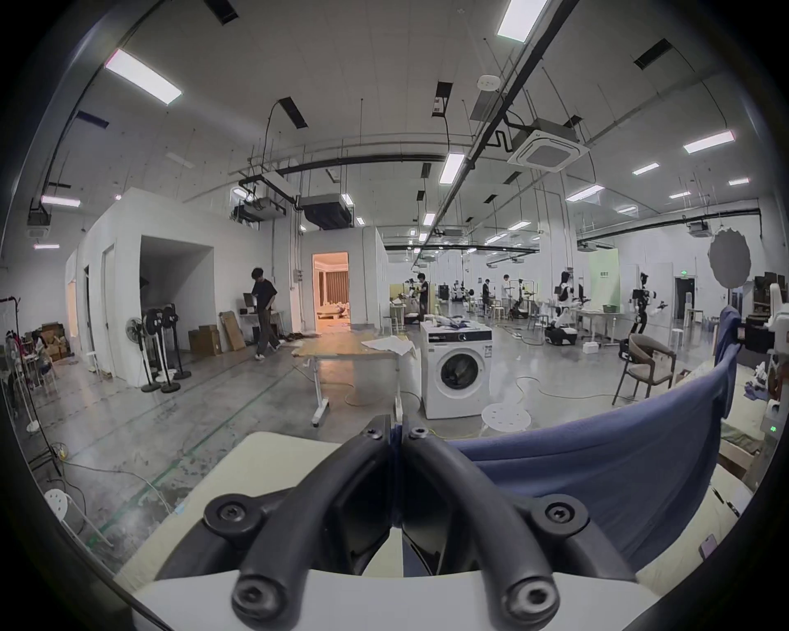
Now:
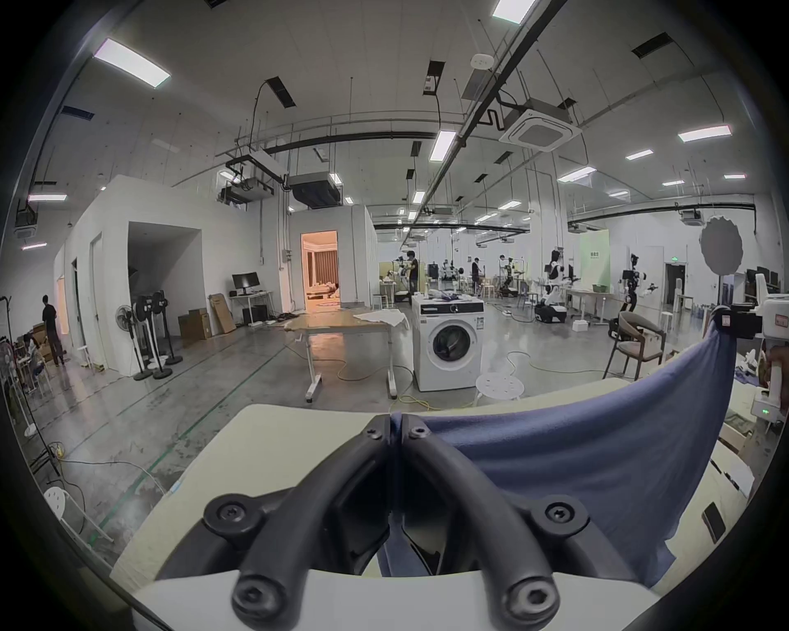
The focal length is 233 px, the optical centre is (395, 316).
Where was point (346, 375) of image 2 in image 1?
[353, 400]
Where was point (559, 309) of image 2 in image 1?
[569, 331]
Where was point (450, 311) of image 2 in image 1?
[458, 339]
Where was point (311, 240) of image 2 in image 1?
[322, 260]
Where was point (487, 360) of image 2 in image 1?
[496, 385]
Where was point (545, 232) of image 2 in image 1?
[555, 252]
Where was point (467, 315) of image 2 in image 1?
[475, 343]
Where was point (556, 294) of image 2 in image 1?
[566, 316]
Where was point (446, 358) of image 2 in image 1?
[454, 385]
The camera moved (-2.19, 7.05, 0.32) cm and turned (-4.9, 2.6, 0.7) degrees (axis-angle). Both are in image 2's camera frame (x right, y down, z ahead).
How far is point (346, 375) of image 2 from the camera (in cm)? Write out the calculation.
Same point in image 1: (353, 400)
Lens distortion: small
Corrected for the turn = (353, 400) rotated by (4.9, -2.6, -0.7) degrees = (344, 379)
Parallax in y = 379 - 375 = 4 px, too small to triangulate
Depth ≈ 252.9 cm
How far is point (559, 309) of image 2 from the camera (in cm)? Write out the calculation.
Same point in image 1: (569, 331)
Lens distortion: too large to triangulate
Depth ≈ 419.1 cm
